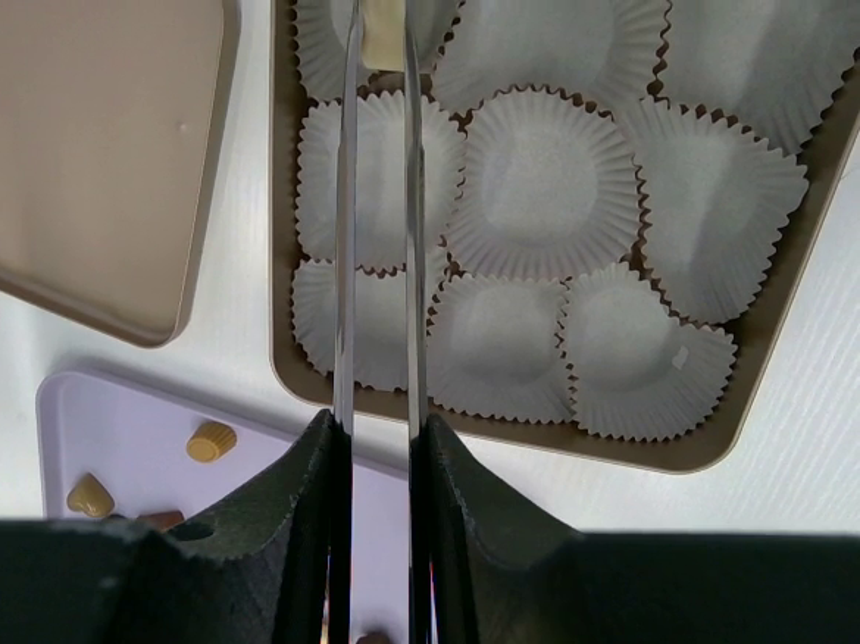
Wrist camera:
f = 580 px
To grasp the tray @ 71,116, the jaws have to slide left.
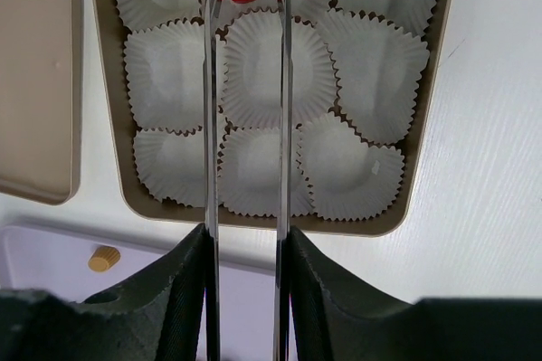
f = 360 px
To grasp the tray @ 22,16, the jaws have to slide left.
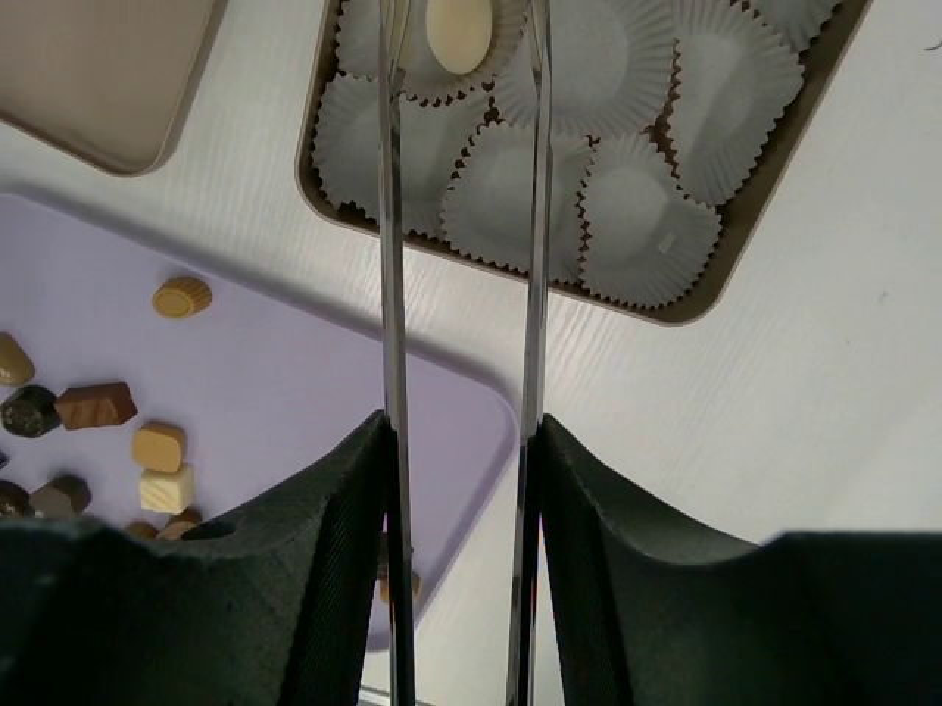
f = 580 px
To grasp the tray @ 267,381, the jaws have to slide left.
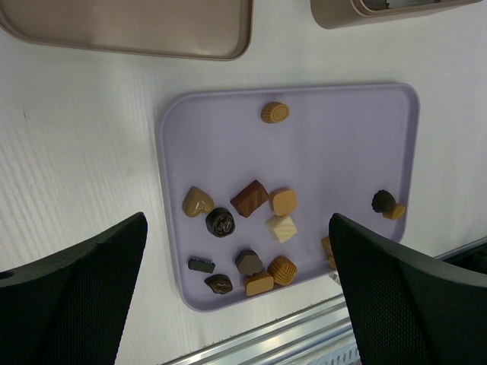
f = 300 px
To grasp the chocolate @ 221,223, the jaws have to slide left.
